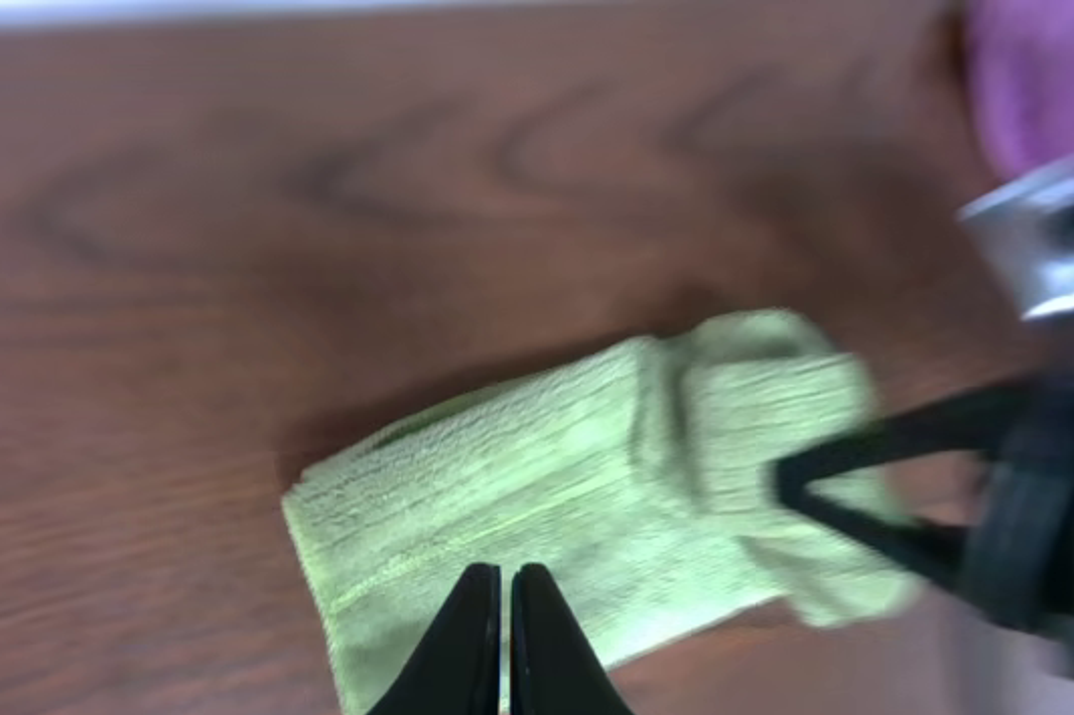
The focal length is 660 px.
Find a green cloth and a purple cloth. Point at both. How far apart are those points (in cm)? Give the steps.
Green cloth: pixel (585, 470), depth ≈ 27.0 cm
Purple cloth: pixel (1054, 47), depth ≈ 38.4 cm
Difference across the image ≈ 37.4 cm
Depth difference = 38.4 - 27.0 = 11.4 cm
Straight-line distance = √(difference across the image² + depth difference²) = √(37.4² + 11.4²) = 39.1 cm
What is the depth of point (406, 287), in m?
0.288
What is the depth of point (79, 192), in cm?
26.5
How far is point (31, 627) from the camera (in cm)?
21.7
